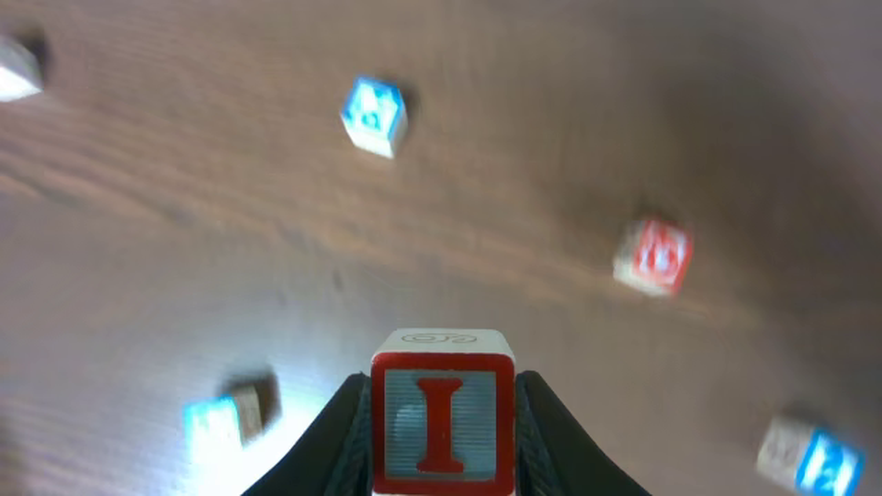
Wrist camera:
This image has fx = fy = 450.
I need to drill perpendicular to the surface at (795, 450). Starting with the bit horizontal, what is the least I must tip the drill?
17°

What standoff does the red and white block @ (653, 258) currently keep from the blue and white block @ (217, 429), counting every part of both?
9.2in

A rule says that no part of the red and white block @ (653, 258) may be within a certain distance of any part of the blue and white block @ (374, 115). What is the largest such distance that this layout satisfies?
6.0in

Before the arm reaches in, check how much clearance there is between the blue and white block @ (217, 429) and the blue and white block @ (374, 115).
6.6in

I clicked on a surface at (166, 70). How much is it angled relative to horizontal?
0°

